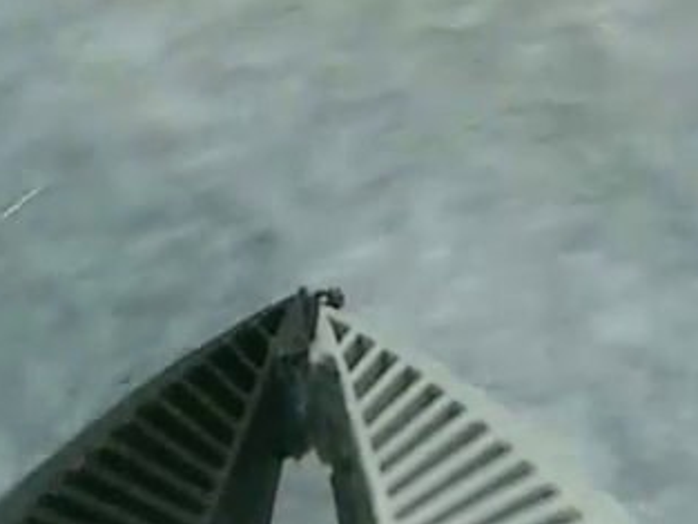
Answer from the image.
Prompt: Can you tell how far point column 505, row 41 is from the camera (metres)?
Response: 0.139 metres

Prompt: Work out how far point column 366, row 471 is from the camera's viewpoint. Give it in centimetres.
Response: 10.1 centimetres

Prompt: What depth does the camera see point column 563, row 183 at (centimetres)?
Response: 13.8 centimetres

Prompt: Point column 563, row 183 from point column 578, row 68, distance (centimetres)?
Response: 1.6 centimetres

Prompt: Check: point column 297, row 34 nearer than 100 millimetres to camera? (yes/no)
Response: No

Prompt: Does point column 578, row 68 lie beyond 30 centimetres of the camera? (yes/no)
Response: No

